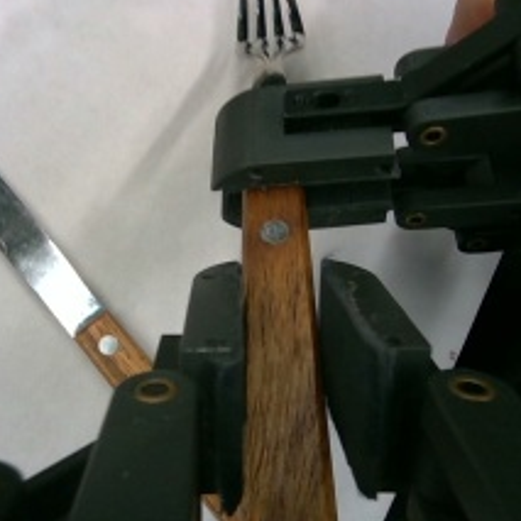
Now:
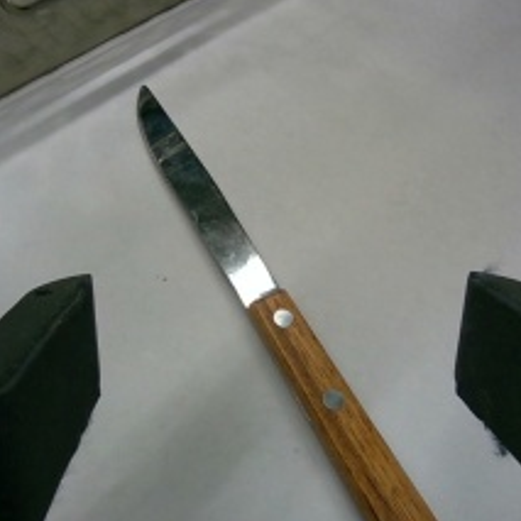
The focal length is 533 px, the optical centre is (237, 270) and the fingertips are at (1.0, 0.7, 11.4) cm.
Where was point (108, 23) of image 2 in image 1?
out of view
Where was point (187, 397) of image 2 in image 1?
[33, 439]
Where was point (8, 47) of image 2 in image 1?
out of view
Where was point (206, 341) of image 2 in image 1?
[42, 377]
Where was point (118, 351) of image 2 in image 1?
out of view
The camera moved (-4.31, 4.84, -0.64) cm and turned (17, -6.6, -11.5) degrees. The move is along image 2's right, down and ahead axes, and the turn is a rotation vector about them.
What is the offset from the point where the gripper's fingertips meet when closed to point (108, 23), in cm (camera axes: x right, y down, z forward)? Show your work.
Same point in image 1: out of view, so can't triangulate
Depth by eye ≈ 21.6 cm
Right of the camera = (x - centre x) · depth / focal length = (108 - 237) · 21.6 / 533 = -5.2 cm
Down from the camera = (y - centre y) · depth / focal length = (23 - 270) · 21.6 / 533 = -10.0 cm
Offset = (right, down, depth) - fingertips = (-5.2, -10.0, 21.6) - (1.0, 0.7, 11.4) = (-6.2, -10.7, 10.2) cm
Would closing now pinch that exact spot? no
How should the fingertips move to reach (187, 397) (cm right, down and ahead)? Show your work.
Same point in image 1: (33, 439)
Lens distortion: small
With the camera's turn undone = (33, 439) rotated by (-17, 6.6, 11.5) degrees = (29, 578)
Disparity in y = 578 - 397 = 181 px
Pixels from centre = 578 - 270 = 308 px
Depth = (focal length · move down - pixels from centre · move ahead) / disparity = (533 · 4.84 - 308 · (-0.64)) / 181 = (2579.72 - (-197.12)) / 181 = 2776.84 / 181 = 15.3 cm
Right of the camera = (x - centre x) · depth / focal length = (187 - 237) · 15.3 / 533 = -1.4 cm
Down from the camera = (y - centre y) · depth / focal length = (397 - 270) · 15.3 / 533 = 3.6 cm
Offset = (right, down, depth) - fingertips = (-1.4, 3.6, 15.3) - (1.0, 0.7, 11.4) = (-2.4, 2.9, 3.9) cm
Would closing now pinch that exact spot? no
